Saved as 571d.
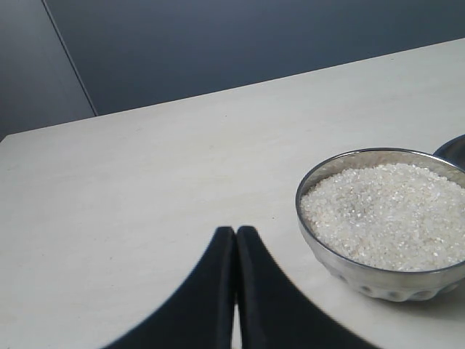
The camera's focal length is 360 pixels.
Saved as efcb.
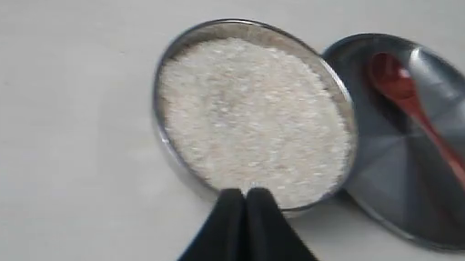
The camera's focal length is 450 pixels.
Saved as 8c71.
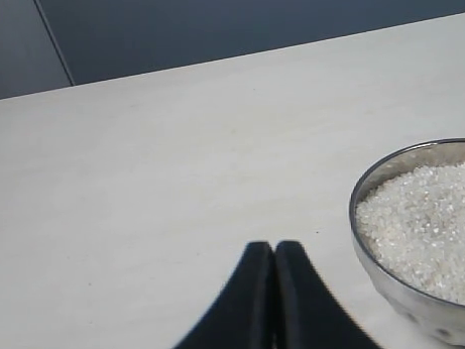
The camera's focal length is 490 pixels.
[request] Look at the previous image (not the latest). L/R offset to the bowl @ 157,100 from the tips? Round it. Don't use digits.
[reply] left by five centimetres
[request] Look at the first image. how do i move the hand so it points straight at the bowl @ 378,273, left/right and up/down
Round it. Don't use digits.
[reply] right by nine centimetres, down by seven centimetres
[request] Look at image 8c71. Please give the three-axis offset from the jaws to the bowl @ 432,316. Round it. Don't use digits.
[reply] right by eight centimetres, down by nine centimetres, forward by nine centimetres
